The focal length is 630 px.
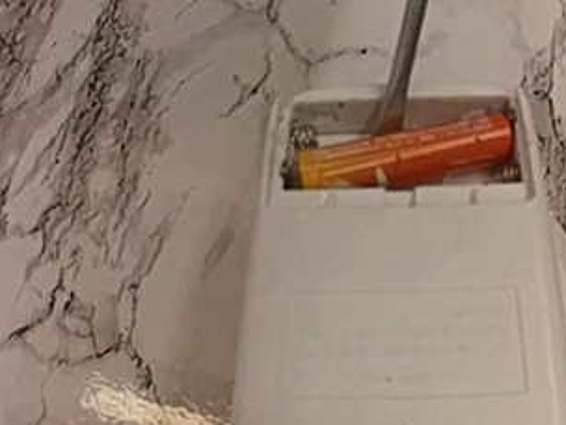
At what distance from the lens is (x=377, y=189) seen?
11.0 centimetres

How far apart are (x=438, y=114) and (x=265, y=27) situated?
0.441 feet

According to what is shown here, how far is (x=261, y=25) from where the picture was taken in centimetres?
24.9

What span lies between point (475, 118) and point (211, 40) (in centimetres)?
15.6

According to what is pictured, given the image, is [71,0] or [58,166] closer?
[58,166]

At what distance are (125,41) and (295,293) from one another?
190mm

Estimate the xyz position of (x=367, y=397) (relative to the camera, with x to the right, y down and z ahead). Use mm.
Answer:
(12, 28, 91)

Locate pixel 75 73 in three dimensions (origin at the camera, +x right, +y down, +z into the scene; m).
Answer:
(-0.089, -0.056, 0.255)

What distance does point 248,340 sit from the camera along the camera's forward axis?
100 mm

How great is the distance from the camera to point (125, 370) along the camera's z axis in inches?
7.52

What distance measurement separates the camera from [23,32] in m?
0.275

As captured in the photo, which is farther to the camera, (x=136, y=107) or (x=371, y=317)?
(x=136, y=107)

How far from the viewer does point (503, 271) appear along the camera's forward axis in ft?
0.319

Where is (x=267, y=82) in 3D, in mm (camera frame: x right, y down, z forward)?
(-6, -48, 234)

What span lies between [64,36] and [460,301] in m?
0.233

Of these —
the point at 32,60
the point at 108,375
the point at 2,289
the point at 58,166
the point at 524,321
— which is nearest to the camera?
the point at 524,321

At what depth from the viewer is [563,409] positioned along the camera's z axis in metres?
0.084

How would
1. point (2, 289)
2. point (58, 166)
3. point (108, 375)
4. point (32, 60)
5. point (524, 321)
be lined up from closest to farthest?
point (524, 321) → point (108, 375) → point (2, 289) → point (58, 166) → point (32, 60)

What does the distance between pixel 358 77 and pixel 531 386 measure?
162mm

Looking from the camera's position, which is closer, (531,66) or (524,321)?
(524,321)

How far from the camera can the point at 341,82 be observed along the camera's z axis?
8.99 inches

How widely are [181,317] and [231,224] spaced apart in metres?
0.035

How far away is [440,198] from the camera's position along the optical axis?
10.7cm
